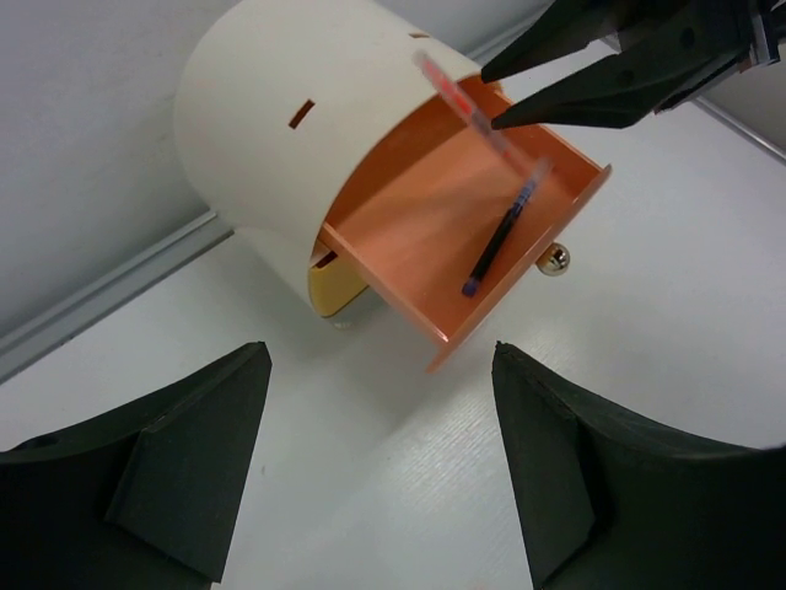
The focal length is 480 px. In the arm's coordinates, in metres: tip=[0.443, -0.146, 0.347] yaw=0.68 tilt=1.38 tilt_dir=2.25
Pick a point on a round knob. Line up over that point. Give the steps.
Round knob: pixel (555, 261)
Going straight down, the gripper lands at: (386, 493)
Error right in the picture ~ 0.113 m
Error up in the picture ~ 0.119 m
Picture right, in the arm's axes = (cos(yaw), sin(yaw)) = (cos(0.68), sin(0.68)) = (0.778, 0.629)
Picture up, in the arm's axes = (-sin(yaw), cos(yaw)) = (-0.629, 0.778)
Move = error right * picture right + error up * picture up = 0.113 * (0.778, 0.629) + 0.119 * (-0.629, 0.778) = (0.013, 0.164) m
Target = tip + move = (0.443, -0.146) + (0.013, 0.164) = (0.456, 0.018) m
Distance to move = sqrt(0.013**2 + 0.164**2) = 0.165 m
Lined up to begin with (within 0.02 m)? 0.165 >= 0.02, so no
